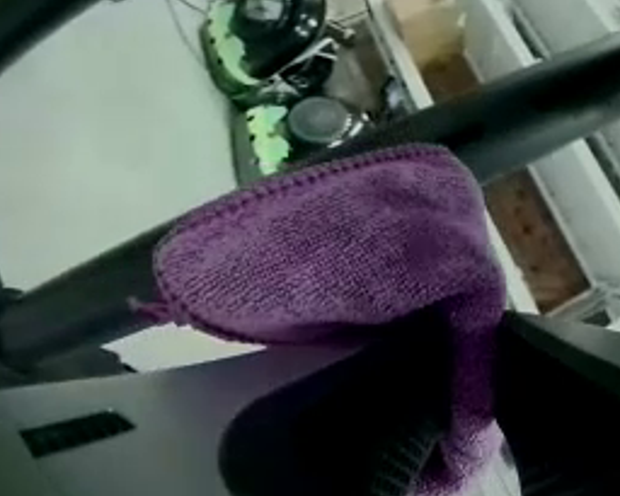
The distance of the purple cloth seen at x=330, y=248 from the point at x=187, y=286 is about 39 millimetres.
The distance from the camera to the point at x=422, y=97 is 1134 millimetres.
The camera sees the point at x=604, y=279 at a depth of 1258 millimetres.
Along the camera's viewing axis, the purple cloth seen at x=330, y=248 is 99 millimetres out.
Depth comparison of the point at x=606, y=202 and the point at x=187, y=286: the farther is the point at x=606, y=202.
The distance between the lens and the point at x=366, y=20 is 1836 millimetres.
